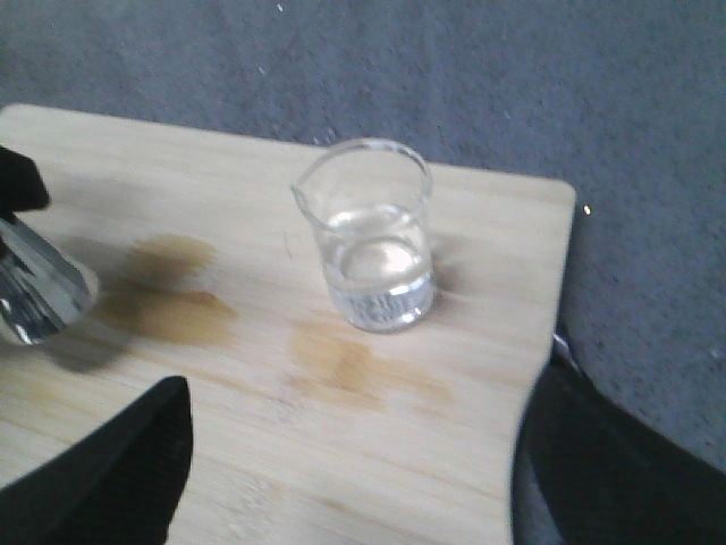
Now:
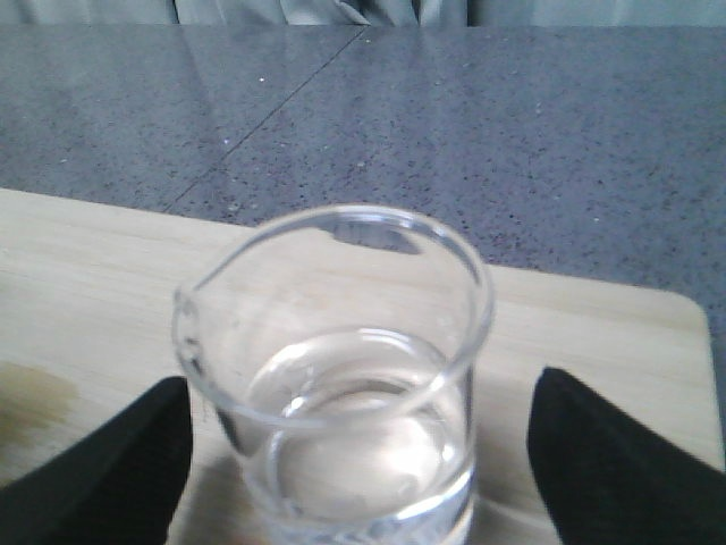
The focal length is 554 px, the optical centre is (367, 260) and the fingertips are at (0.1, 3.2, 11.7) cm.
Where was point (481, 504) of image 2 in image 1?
[437, 292]
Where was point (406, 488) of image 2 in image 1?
[397, 275]
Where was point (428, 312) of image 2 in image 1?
[405, 194]
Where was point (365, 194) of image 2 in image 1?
[372, 115]
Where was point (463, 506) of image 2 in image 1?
[428, 292]
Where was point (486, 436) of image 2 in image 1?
[441, 261]
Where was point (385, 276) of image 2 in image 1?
[385, 176]
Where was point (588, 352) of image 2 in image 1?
[502, 218]
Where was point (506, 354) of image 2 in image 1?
[456, 221]
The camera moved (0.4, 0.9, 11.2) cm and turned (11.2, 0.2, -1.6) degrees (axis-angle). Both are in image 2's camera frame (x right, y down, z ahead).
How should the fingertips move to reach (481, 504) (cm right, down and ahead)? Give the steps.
Same point in image 1: (437, 292)
Lens distortion: small
Corrected for the turn = (437, 292) rotated by (-11.2, -0.2, 1.6) degrees = (435, 405)
Shift in y = 405 - 504 = -99 px
Pixels from centre = 405 - 260 = 145 px
Depth = (focal length · move down - pixels from centre · move ahead) / shift = (554 · 0.9 - 145 · 11.2) / (-99) = (498.6 - 1624) / (-99) = -1125.4 / (-99) = 11.4 cm
Right of the camera = (x - centre x) · depth / focal length = (481 - 367) · 11.4 / 554 = 2.3 cm
Down from the camera = (y - centre y) · depth / focal length = (504 - 260) · 11.4 / 554 = 5.0 cm
From the fingertips = (right, down, depth) - fingertips = (2.3, 5.0, 11.4) - (0.1, 3.2, 11.7) = (2.2, 1.8, -0.3) cm
Between the fingers? maybe
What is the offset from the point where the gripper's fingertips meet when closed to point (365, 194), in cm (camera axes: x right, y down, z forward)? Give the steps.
Same point in image 1: (372, 115)
Lens distortion: small
Corrected for the turn = (372, 115) rotated by (-11.2, -0.2, 1.6) degrees = (372, 227)
Shift in y = 227 - 194 = 33 px
Pixels from centre = 227 - 260 = -33 px
Depth = (focal length · move down - pixels from centre · move ahead) / shift = (554 · 0.9 - (-33) · 11.2) / 33 = (498.6 - (-369.6)) / 33 = 868.2 / 33 = 26.3 cm
Right of the camera = (x - centre x) · depth / focal length = (365 - 367) · 26.3 / 554 = -0.1 cm
Down from the camera = (y - centre y) · depth / focal length = (194 - 260) · 26.3 / 554 = -3.1 cm
From the fingertips = (right, down, depth) - fingertips = (-0.1, -3.1, 26.3) - (0.1, 3.2, 11.7) = (-0.2, -6.3, 14.6) cm
Between the fingers? no
